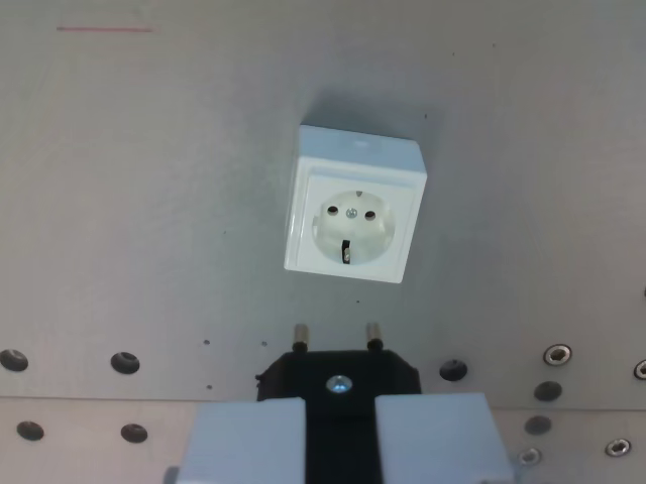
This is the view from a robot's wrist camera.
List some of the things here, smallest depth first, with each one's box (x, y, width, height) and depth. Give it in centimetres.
white power socket: [285, 126, 142, 156]; 29.9 cm
metal screw: [543, 344, 29, 22]; 39.8 cm
metal screw: [517, 448, 25, 19]; 44.1 cm
metal screw: [606, 439, 25, 18]; 44.4 cm

